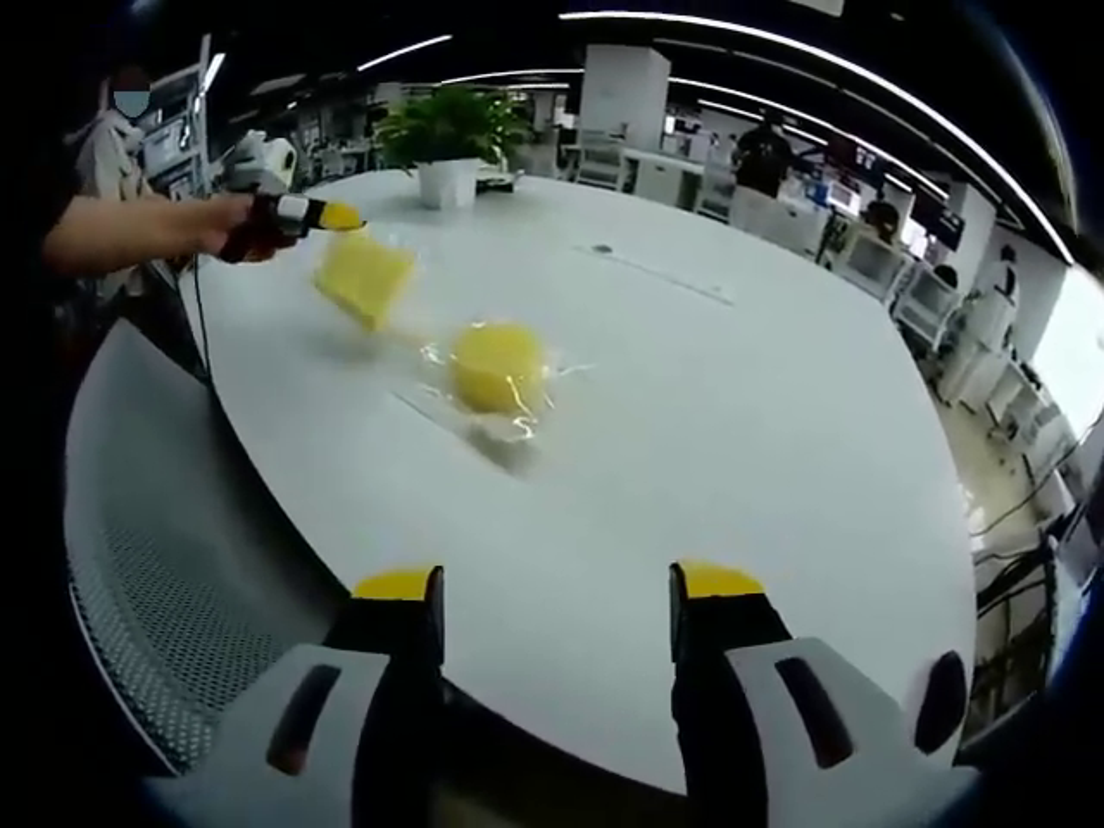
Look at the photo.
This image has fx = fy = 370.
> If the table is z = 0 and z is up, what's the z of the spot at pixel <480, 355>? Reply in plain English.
Its height is 0.037 m.
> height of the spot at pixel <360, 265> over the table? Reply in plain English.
It's 0.090 m up.
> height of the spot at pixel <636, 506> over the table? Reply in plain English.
It's 0.000 m up.
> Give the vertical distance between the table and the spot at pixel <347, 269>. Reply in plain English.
Its height is 0.088 m.
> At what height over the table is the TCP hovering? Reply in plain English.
The drop is 0.089 m.
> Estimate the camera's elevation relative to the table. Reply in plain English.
The camera is at 0.217 m.
